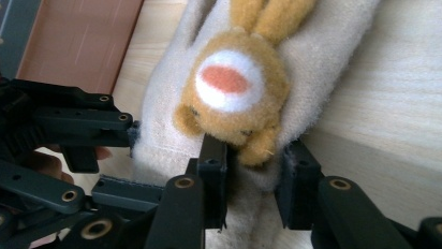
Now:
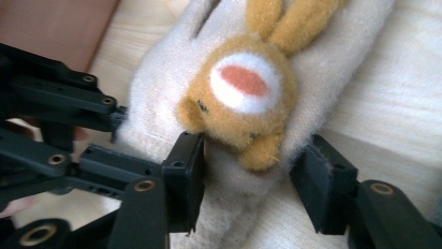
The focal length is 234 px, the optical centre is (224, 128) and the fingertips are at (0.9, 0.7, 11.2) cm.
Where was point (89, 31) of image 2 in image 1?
[111, 56]
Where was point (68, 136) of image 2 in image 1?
[91, 157]
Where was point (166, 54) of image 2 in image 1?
[168, 67]
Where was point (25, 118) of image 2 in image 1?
[49, 146]
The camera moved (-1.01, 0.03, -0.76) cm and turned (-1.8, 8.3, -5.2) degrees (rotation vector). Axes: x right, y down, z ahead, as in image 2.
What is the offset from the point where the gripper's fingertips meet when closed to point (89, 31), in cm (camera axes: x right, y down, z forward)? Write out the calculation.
In image 1: (111, 56)
Lens distortion: small
With the camera's turn undone = (111, 56) rotated by (1.8, -8.3, 5.2) degrees = (72, 29)
Parallax in x = 72 - 89 = -17 px
Pixels from centre = 72 - 224 = -152 px
Depth = (focal length * move right - pixels from centre * move ahead) / parallax = (234 * (-1.01) - (-152) * (-0.76)) / (-17) = (-236.34 - 115.52) / (-17) = -351.86 / (-17) = 20.7 cm
Right of the camera: about -12.1 cm
Down from the camera: about -8.7 cm
From the fingertips = (right, down, depth) - fingertips = (-12.1, -8.7, 20.7) - (0.9, 0.7, 11.2) = (-13.0, -9.4, 9.5) cm
Between the fingers? no
